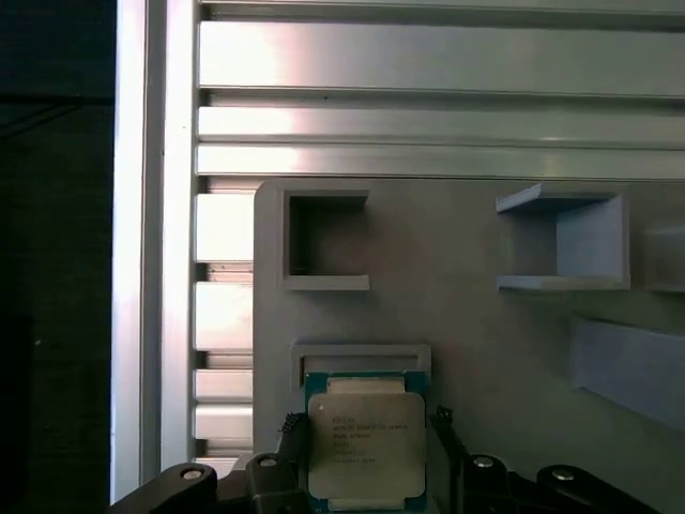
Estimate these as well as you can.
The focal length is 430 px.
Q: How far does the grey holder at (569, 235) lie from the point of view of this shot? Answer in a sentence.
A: The grey holder at (569, 235) sits about 17.5 cm away.
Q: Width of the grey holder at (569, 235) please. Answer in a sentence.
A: It's about 4.7 cm across.
